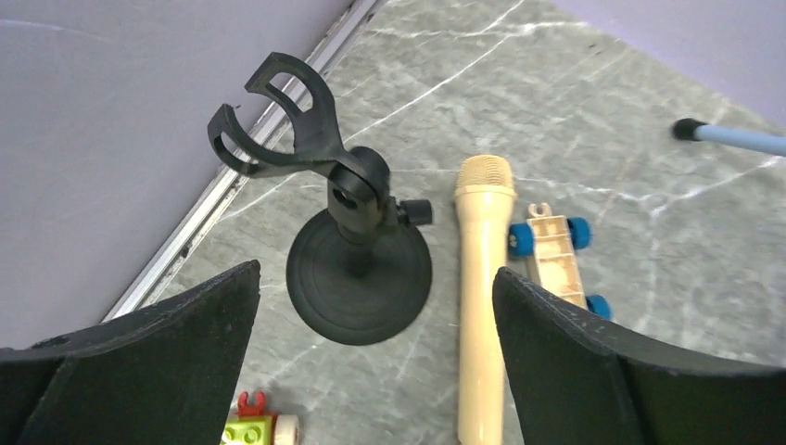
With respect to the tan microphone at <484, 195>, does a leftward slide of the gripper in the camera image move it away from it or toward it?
away from it

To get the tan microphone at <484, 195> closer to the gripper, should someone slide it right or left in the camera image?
left

